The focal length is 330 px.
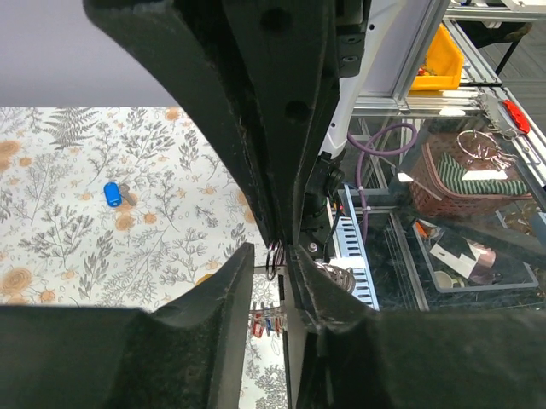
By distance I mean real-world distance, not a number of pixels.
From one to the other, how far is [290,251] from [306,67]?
70mm

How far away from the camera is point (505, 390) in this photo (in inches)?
1.13

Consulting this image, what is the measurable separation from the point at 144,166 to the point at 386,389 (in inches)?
24.27

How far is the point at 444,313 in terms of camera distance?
0.033 meters

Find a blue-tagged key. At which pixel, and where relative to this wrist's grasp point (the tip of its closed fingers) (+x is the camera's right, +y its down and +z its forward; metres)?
(113, 194), offset (-0.260, -0.042, 0.388)

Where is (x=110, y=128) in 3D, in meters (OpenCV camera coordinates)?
(-0.319, -0.157, 0.639)

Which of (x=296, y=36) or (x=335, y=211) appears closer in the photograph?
(x=296, y=36)

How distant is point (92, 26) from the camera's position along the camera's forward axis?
0.592 metres

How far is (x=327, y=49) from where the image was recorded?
0.105 metres

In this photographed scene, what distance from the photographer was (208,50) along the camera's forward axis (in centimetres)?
7.8

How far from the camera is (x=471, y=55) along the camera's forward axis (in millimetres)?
891

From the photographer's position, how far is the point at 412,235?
543 millimetres

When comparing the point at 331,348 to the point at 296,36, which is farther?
the point at 296,36

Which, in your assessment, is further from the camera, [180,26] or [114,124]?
[114,124]

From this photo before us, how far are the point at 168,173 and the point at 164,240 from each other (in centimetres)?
13.6

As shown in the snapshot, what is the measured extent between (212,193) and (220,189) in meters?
0.015

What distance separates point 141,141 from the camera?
0.623 meters

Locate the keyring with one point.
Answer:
(272, 259)

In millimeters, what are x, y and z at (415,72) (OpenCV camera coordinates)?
(297, -289, 697)
